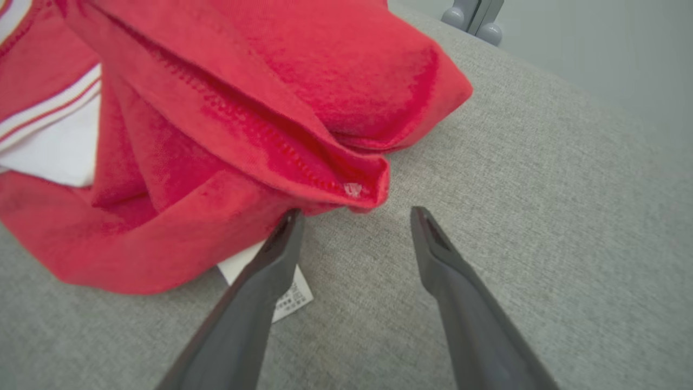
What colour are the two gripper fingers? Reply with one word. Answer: Black
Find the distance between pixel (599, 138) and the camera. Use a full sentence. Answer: From the viewpoint of this photo, pixel (599, 138) is 0.166 meters away.
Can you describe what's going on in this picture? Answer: A bunched red garment with white trim lies on a grey surface, with a white tag showing from underneath. Two dark gripper fingers reach in from the bottom of the view, close to the fabric. Part of a metallic-looking grey fixture is visible at the top edge.
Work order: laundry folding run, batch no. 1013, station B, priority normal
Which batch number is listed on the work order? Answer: The work order lists batch number 1013.
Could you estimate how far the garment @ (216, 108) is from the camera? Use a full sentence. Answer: The estimated depth of the garment @ (216, 108) from the camera is 0.083 meters.
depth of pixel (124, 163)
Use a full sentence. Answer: Measured from the camera, pixel (124, 163) is 0.096 meters away.
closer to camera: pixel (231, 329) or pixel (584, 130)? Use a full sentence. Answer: Pixel (231, 329) and pixel (584, 130) differ in depth, and the closer of them is pixel (231, 329).
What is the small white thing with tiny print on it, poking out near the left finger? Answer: A label or tag
